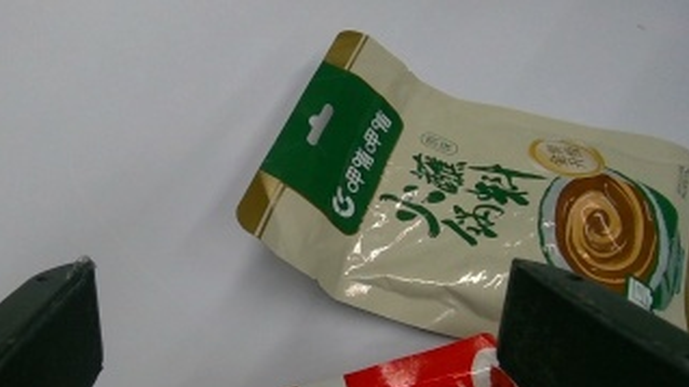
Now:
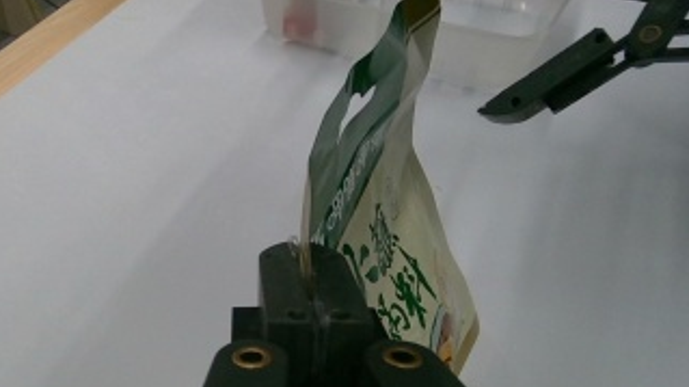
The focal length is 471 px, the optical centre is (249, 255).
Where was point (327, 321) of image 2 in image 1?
on the gripper
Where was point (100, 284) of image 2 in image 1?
[227, 85]
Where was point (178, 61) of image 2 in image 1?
out of view
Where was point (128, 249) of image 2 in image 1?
[259, 55]
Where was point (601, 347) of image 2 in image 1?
out of view
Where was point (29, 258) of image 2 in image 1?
[150, 54]
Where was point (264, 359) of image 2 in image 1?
on the gripper
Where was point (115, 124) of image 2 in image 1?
out of view
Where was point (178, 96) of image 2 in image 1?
out of view
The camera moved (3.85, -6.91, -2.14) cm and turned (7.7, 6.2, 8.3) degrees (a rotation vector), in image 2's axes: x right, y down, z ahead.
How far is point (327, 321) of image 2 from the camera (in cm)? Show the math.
Same point in image 1: it moves with the camera, so can't triangulate
Estimated depth ≈ 8.0 cm
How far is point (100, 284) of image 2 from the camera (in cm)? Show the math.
Same point in image 1: (227, 85)
Lens distortion: small
With the camera's turn undone = (227, 85) rotated by (-7.7, -6.2, -8.3) degrees = (158, 160)
Parallax in y = 160 - 284 = -124 px
Pixels from centre = 160 - 255 = -95 px
Depth = (focal length × move down - pixels from centre × move ahead) / parallax = (471 × (-6.91) - (-95) × (-2.14)) / (-124) = (-3254.61 - 203.3) / (-124) = -3457.91 / (-124) = 27.9 cm
